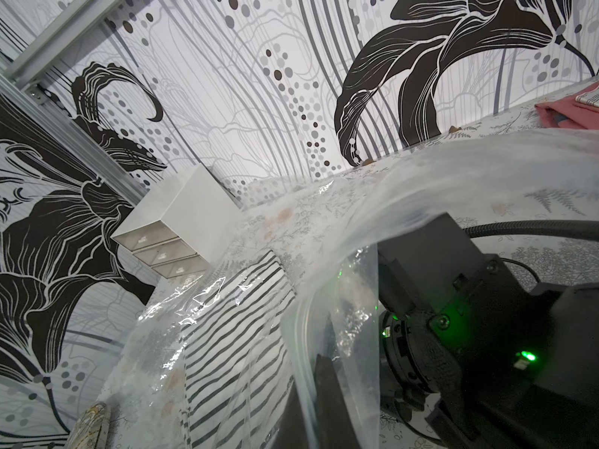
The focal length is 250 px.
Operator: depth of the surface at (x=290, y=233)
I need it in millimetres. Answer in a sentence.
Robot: The surface at (x=290, y=233) sits 500 mm from the camera.
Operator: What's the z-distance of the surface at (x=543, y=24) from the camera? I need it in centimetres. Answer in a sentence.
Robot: Seen from the camera, the surface at (x=543, y=24) lies at a depth of 37.8 cm.
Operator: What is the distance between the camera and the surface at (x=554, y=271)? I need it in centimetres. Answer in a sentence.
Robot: Measured from the camera, the surface at (x=554, y=271) is 24.9 cm away.
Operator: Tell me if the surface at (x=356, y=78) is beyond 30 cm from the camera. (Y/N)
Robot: Y
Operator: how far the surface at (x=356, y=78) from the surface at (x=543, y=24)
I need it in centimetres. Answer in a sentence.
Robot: The estimated distance from the surface at (x=543, y=24) to the surface at (x=356, y=78) is 29.0 cm.
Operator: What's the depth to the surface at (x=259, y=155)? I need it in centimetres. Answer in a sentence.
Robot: The surface at (x=259, y=155) is at a depth of 59.0 cm.
